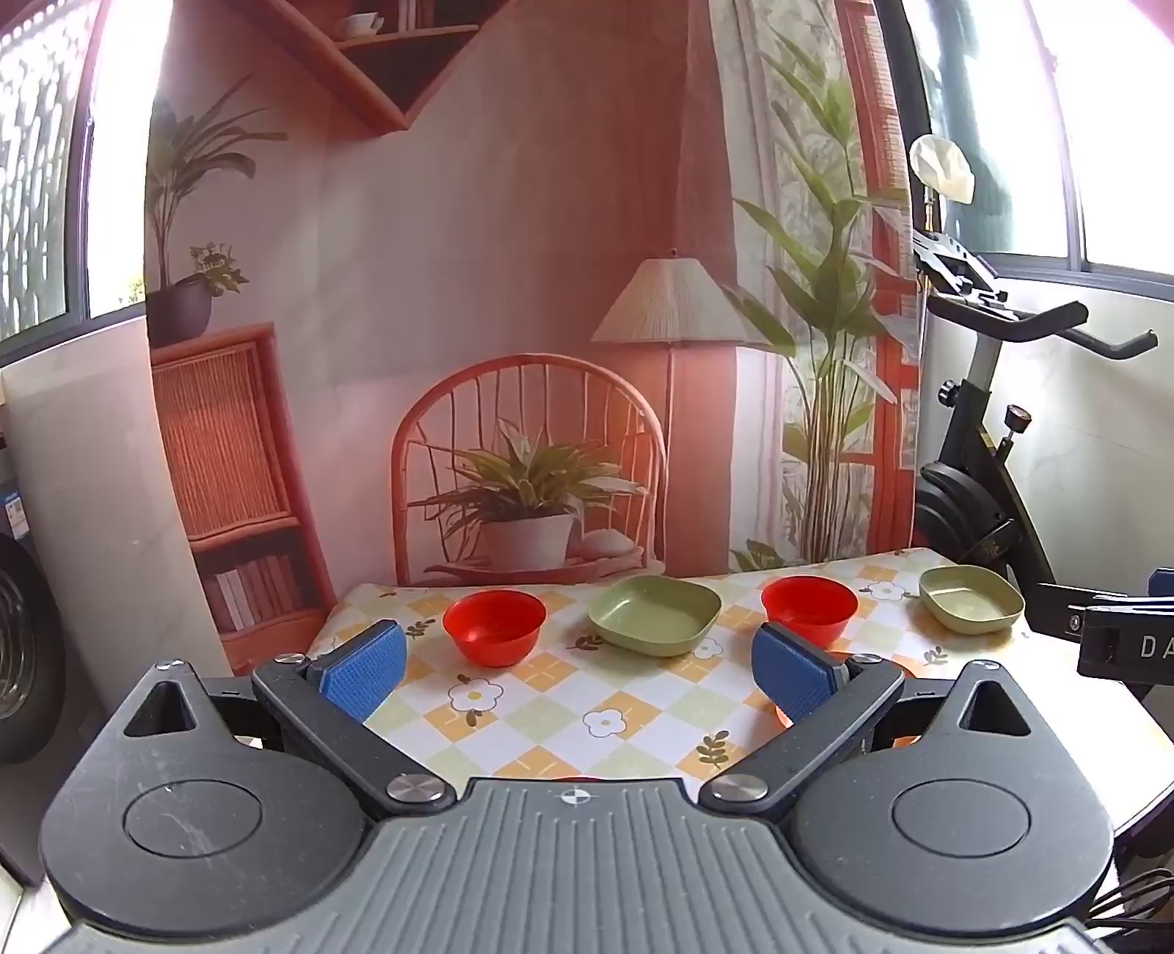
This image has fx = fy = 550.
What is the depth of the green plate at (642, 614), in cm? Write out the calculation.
True size ≈ 14.9 cm
Edge pixels: (593, 602), (710, 627)
Apparent size = sqrt((710 - 593)^2 + (627 - 602)^2) = 120 px
Distance from the camera = focal length * true size / apparent size = 550 * 14.9 / 120 = 68.3 cm
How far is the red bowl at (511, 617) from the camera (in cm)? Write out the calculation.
True size ≈ 11.0 cm
Edge pixels: (445, 628), (539, 628)
Apparent size = 539 - 445 = 94 px
Distance from the camera = focal length * true size / apparent size = 550 * 11.0 / 94 = 64.4 cm
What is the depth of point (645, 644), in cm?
57.8
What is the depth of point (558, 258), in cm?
69.7
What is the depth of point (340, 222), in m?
0.615
